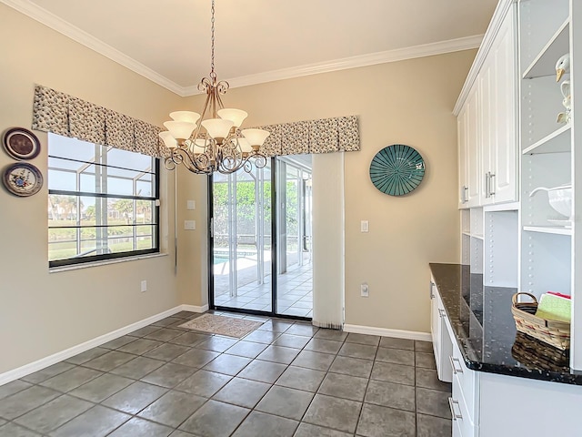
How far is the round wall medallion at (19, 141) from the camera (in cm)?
253.9
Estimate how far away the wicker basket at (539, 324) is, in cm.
119.1
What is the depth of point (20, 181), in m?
2.543
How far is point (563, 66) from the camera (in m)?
1.132
